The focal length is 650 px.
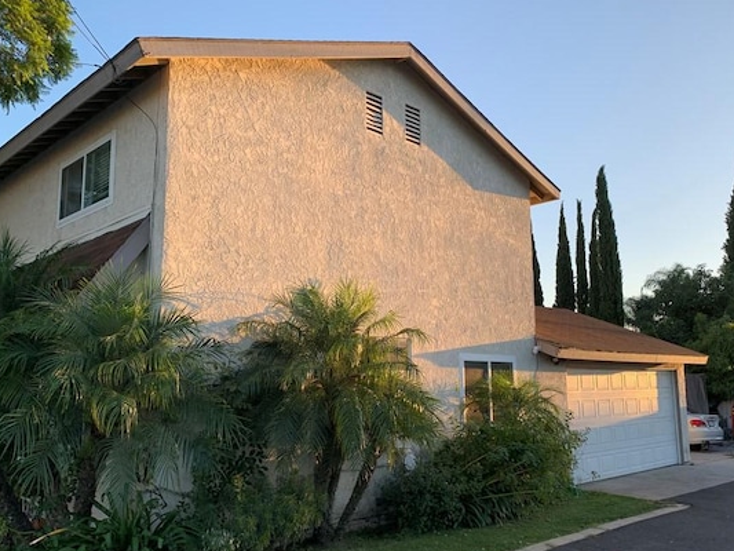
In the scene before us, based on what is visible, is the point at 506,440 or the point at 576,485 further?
the point at 576,485

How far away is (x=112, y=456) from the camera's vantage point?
6233 millimetres

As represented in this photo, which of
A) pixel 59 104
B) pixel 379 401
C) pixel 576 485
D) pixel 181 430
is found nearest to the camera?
pixel 181 430

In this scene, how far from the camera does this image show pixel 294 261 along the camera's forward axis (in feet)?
30.7

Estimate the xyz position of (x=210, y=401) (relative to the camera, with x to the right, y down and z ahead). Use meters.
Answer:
(-1.66, 1.33, 6.88)

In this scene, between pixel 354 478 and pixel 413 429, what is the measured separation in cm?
195

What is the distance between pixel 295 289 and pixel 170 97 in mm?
3034

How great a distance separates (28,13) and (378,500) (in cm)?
786

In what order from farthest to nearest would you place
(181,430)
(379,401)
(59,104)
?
1. (59,104)
2. (379,401)
3. (181,430)

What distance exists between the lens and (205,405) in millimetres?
6820

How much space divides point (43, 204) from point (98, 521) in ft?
21.9

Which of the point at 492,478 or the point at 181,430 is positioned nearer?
the point at 181,430

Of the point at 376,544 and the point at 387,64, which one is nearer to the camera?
the point at 376,544

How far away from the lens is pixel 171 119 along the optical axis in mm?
8425

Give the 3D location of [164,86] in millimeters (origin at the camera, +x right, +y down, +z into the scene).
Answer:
(-2630, -2462, 8536)

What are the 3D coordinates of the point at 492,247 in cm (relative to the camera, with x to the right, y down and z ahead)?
(245, -55, 1258)

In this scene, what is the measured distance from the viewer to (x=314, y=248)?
9655mm

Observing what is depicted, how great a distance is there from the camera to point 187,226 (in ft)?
27.3

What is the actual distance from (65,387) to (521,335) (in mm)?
8949

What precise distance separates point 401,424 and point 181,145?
4.54m

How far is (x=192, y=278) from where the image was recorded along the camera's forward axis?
8.23m

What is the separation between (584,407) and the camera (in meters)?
13.7

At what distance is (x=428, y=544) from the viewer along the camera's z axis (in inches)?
324
